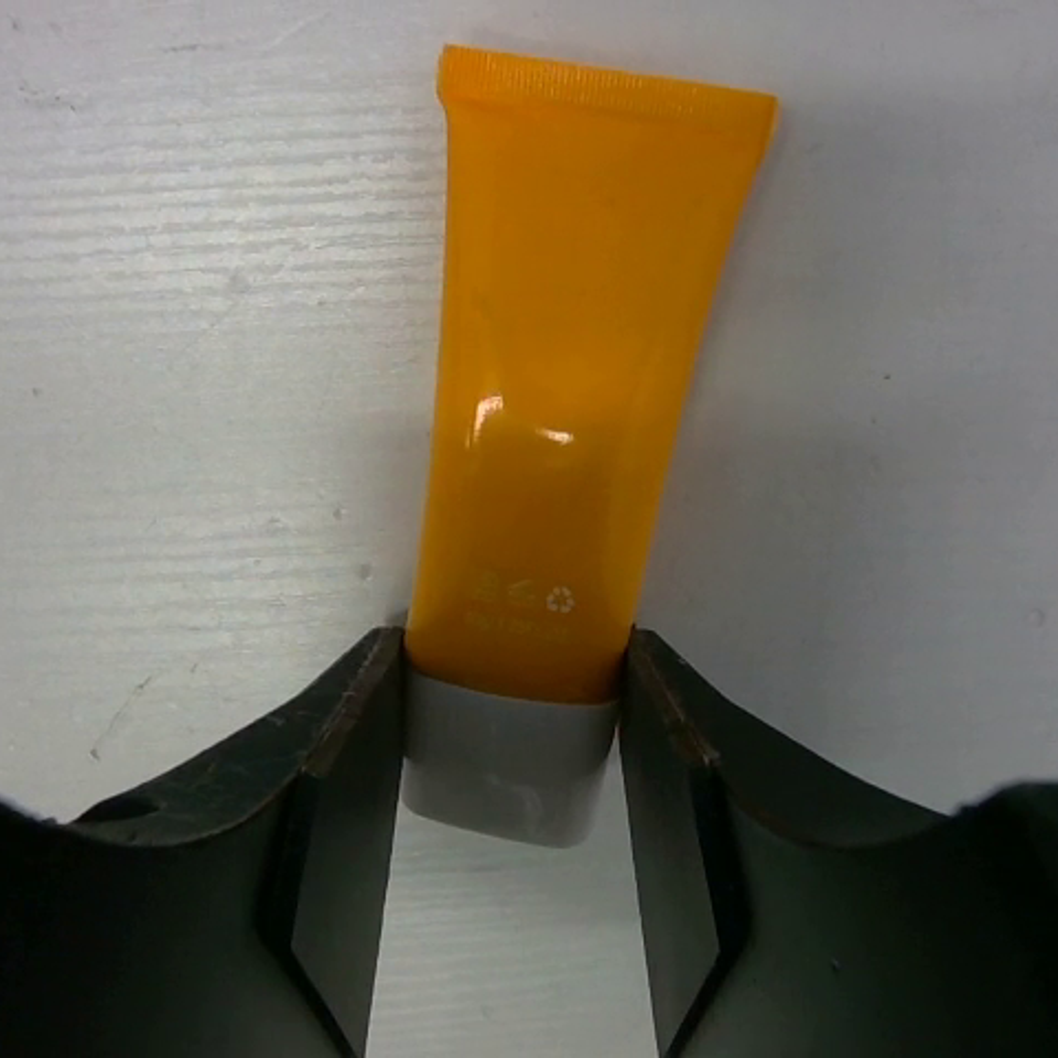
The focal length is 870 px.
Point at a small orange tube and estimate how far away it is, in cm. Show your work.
Pixel: (598, 181)
Endpoints: (516, 698), (610, 72)
Apparent size = sqrt((610 - 516)^2 + (698 - 72)^2) = 633 px
Real size ≈ 9.0 cm
Depth = focal length * real size / apparent size = 870 * 9.0 / 633 = 12.4 cm
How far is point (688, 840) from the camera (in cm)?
7.7
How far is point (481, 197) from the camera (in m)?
0.12
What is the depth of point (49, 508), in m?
0.14
